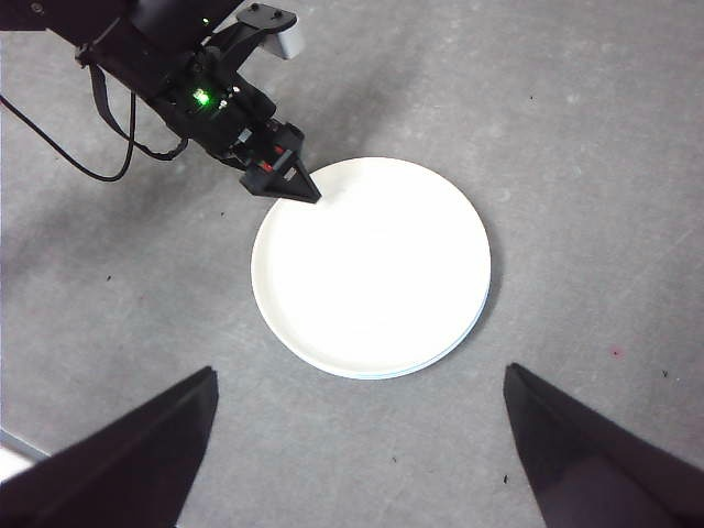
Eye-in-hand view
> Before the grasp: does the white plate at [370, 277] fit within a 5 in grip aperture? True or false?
false
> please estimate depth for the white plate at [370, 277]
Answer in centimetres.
The depth is 44.2 cm.
